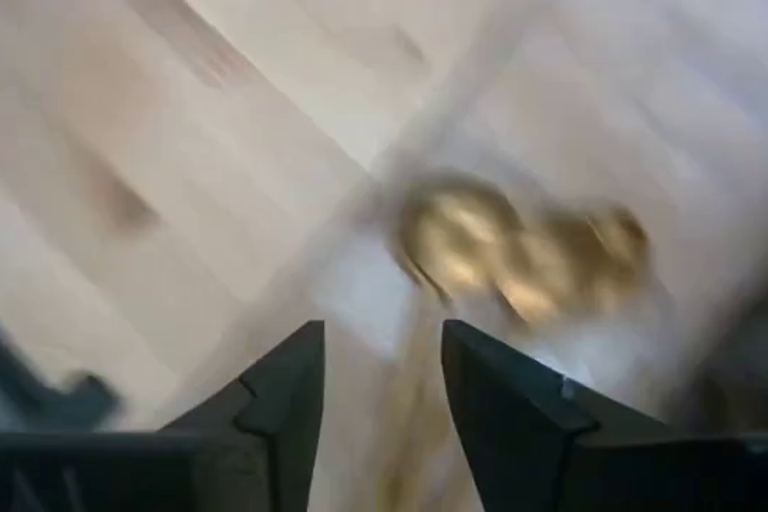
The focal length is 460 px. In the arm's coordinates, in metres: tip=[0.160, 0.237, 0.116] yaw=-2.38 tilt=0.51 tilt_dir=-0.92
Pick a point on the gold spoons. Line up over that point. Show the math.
Gold spoons: pixel (514, 256)
Where the gripper would land: (347, 330)
Gap right in the image ≈ 0.085 m
Gap up in the image ≈ 0.037 m
Image right, in the arm's axes = (cos(yaw), sin(yaw)) = (cos(-2.38), sin(-2.38)) = (-0.724, -0.690)
Image up, in the arm's axes = (-sin(yaw), cos(yaw)) = (0.690, -0.724)
Move = gap right · image right + gap up · image up = 0.085 · (-0.724, -0.690) + 0.037 · (0.690, -0.724) = (-0.036, -0.085) m
Goal = tip + move = (0.160, 0.237) + (-0.036, -0.085) = (0.124, 0.152) m
Length of the move = √((-0.036)² + (-0.085)²) = 0.092 m
Already lined up (within 0.02 m)? 0.092 ≥ 0.02, so no
